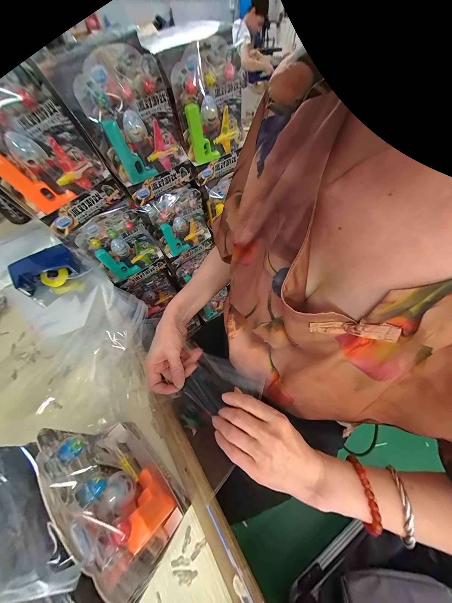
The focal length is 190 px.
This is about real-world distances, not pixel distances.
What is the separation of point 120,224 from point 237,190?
11.90 inches

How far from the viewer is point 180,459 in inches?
11.33

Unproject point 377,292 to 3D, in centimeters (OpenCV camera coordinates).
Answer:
(11.1, -0.6, 14.0)

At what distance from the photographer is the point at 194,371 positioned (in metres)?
0.32

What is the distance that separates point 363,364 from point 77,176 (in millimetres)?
495

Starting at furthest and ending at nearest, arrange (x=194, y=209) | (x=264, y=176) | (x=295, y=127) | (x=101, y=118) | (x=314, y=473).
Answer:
1. (x=194, y=209)
2. (x=101, y=118)
3. (x=314, y=473)
4. (x=264, y=176)
5. (x=295, y=127)

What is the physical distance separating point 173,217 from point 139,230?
0.09 meters

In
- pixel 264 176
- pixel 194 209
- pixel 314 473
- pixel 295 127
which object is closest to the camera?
pixel 295 127

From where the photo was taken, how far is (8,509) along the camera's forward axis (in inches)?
4.95

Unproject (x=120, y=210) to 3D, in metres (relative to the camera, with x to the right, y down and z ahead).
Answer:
(-0.224, -0.193, 0.404)

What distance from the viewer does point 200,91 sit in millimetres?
348

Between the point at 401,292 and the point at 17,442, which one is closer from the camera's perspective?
the point at 401,292

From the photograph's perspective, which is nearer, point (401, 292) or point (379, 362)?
point (401, 292)

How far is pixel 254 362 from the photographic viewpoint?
28.8cm

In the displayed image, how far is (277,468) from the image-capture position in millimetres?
196

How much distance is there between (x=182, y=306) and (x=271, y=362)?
0.18 meters

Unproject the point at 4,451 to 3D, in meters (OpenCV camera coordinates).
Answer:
(-0.172, 0.117, 0.149)

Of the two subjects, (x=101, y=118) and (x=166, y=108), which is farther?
(x=166, y=108)

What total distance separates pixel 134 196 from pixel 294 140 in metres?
0.35

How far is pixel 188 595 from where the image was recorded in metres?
0.23

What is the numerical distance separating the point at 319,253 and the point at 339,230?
0.03 metres

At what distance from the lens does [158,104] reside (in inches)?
13.24

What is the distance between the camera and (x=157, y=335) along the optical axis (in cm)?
32.0
